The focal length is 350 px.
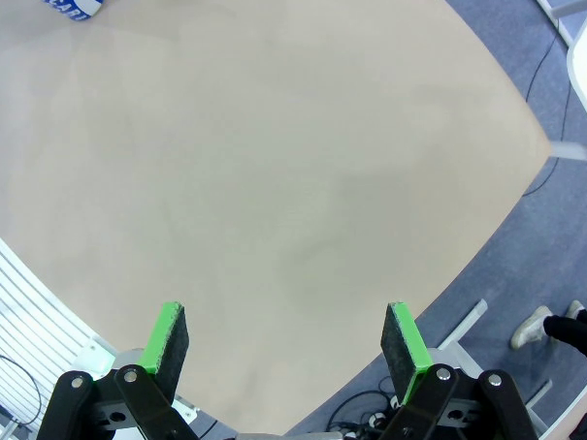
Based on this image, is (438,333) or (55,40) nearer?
(55,40)

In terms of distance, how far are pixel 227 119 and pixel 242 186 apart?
0.073m

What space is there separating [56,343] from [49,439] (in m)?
0.625

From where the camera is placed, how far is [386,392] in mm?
1503

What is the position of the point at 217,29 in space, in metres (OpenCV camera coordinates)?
(-0.080, -0.205, 0.336)

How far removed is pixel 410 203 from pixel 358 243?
0.255ft

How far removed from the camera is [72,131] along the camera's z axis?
0.339m

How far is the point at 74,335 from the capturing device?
520mm

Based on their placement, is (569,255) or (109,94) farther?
(569,255)

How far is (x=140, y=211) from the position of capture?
0.366m

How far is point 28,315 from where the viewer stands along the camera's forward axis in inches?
20.05

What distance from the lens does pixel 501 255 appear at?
1.408m

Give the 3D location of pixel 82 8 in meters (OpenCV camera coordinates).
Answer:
(-0.227, -0.232, 0.285)

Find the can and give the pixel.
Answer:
[70, 1]

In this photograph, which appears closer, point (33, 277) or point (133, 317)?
point (133, 317)

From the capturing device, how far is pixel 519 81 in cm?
123.5

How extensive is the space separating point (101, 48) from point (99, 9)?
54mm

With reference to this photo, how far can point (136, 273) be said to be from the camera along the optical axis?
0.379 metres
